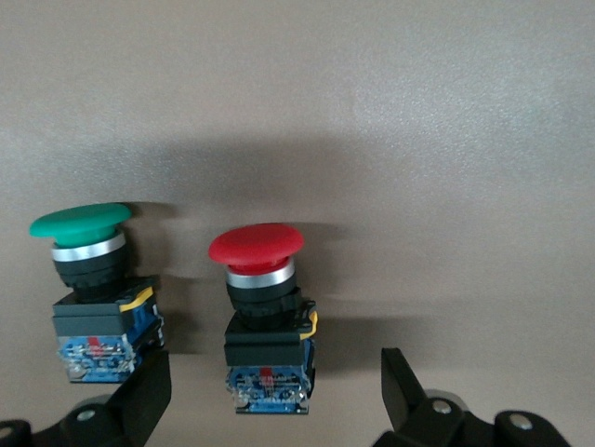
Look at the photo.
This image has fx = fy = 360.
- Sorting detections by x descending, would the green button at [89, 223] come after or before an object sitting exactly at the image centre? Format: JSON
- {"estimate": "after"}
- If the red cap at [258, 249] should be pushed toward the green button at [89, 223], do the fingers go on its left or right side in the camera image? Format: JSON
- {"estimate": "right"}
